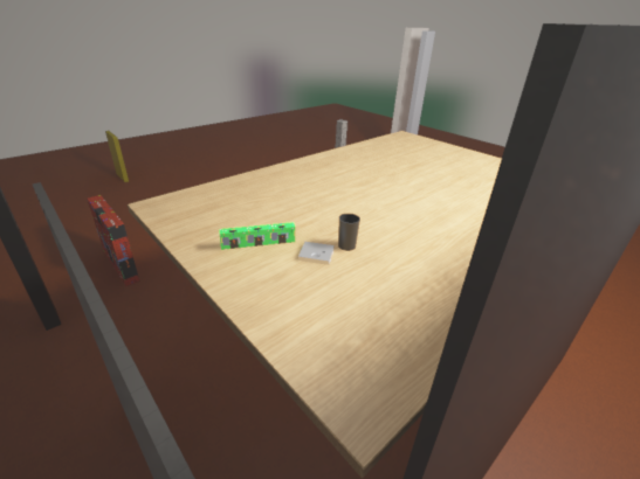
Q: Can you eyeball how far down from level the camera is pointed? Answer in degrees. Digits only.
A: 33
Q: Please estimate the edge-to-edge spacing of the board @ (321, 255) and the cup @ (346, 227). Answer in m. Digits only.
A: 0.016
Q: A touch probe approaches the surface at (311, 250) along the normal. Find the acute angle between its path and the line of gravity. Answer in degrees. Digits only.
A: 3
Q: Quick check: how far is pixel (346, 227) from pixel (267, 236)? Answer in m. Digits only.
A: 0.225
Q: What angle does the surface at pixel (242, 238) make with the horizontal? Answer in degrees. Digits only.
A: 90
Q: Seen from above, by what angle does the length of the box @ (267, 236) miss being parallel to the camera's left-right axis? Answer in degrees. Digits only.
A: 14
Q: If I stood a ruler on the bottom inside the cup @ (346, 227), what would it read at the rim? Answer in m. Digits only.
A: 0.087
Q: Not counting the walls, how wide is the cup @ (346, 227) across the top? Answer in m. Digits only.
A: 0.053
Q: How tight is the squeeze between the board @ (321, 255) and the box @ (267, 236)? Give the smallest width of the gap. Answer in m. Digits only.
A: 0.030
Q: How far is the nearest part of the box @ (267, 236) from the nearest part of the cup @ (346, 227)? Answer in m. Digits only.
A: 0.120
